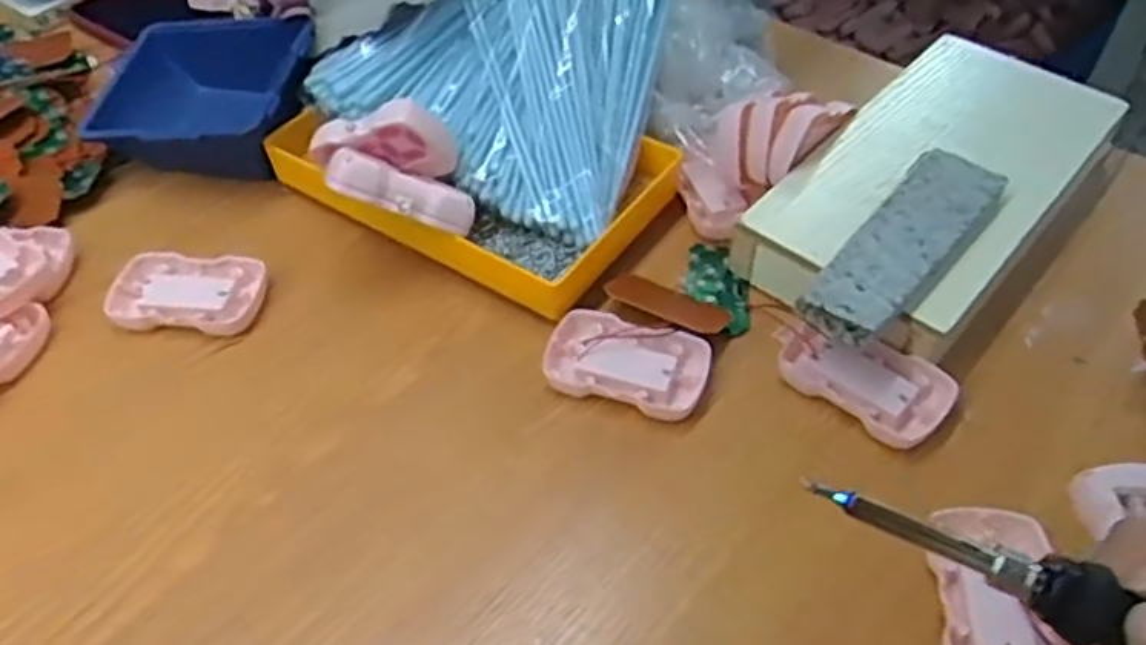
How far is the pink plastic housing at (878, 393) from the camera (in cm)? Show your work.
Endpoints: (781, 327), (942, 423)
Physical size ≈ 10.3 cm
Apparent size = √((942 - 781)² + (423 - 327)²) = 187 px
Focal length ≈ 890 px
Distance = focal length × physical size / apparent size = 890 × 10.3 / 187 = 49.0 cm
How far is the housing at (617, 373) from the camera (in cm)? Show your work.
Endpoints: (547, 342), (706, 385)
Physical size ≈ 9.2 cm
Apparent size = √((706 - 547)² + (385 - 342)²) = 165 px
Distance = focal length × physical size / apparent size = 890 × 9.2 / 165 = 49.6 cm
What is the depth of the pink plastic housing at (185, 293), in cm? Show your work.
Endpoints: (108, 289), (264, 298)
Physical size ≈ 9.5 cm
Apparent size = √((264 - 108)² + (298 - 289)²) = 156 px
Distance = focal length × physical size / apparent size = 890 × 9.5 / 156 = 54.2 cm
